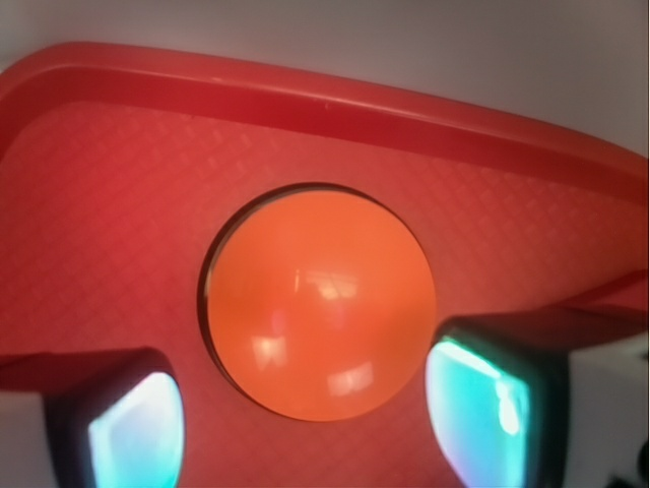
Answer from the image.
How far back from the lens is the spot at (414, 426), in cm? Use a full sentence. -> Looking through the camera, the spot at (414, 426) is about 13.5 cm away.
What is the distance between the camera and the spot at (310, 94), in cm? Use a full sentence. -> The estimated depth of the spot at (310, 94) from the camera is 12.5 cm.
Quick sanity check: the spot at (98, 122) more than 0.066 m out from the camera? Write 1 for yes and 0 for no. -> 1
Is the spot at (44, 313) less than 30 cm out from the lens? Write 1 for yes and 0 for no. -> 1
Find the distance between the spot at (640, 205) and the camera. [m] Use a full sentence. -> From where the picture was taken, the spot at (640, 205) is about 0.153 m away.
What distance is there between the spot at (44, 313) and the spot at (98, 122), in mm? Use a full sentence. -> The distance from the spot at (44, 313) to the spot at (98, 122) is 78 mm.
